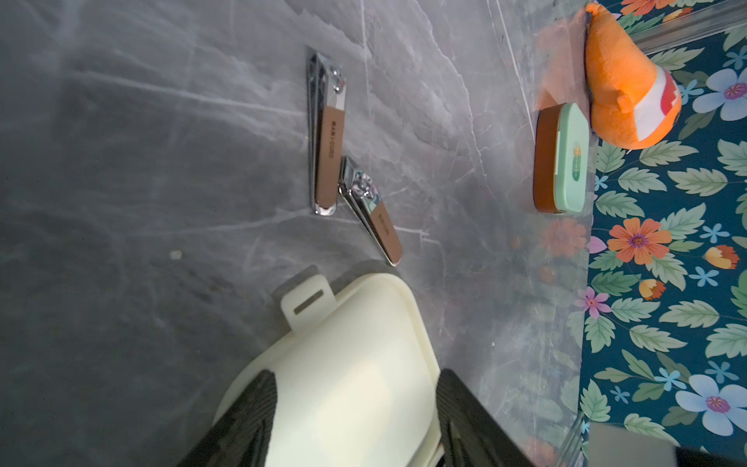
Would nudging the camera rightward bring the lid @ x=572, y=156 closer to the middle of the view? Answer: Yes.
Suppose the picture is rotated 270 degrees counterclockwise. Is the lid then in the bottom or top half? Answer: Bottom.
